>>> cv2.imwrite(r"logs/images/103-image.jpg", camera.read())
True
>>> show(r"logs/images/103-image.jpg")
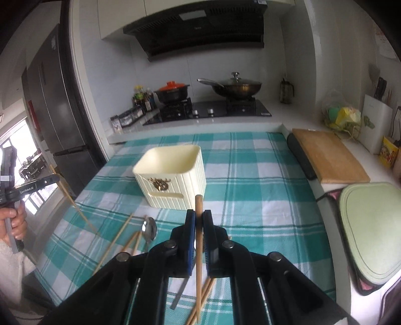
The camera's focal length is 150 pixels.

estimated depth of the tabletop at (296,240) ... 27.0 cm
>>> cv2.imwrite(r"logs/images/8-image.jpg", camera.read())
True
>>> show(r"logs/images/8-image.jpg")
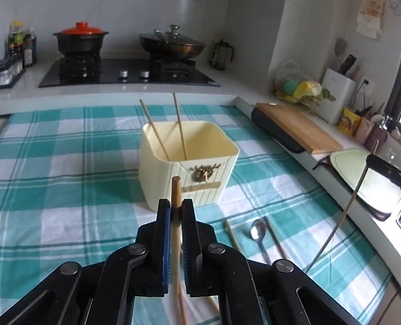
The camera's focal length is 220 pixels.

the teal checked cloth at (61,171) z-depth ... 41.6 cm
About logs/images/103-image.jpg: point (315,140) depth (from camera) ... 43.5 cm
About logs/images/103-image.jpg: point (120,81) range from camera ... 92.5 cm
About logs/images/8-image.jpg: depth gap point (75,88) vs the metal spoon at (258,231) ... 23.9 cm
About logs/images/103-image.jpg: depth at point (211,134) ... 73.1 cm
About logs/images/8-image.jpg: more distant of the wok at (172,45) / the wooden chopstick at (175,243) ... the wok
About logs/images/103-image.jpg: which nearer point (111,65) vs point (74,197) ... point (111,65)
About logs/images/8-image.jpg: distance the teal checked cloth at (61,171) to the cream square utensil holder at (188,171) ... 29.0 cm
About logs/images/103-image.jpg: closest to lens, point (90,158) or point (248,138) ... point (248,138)
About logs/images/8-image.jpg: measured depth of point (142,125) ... 64.1 cm
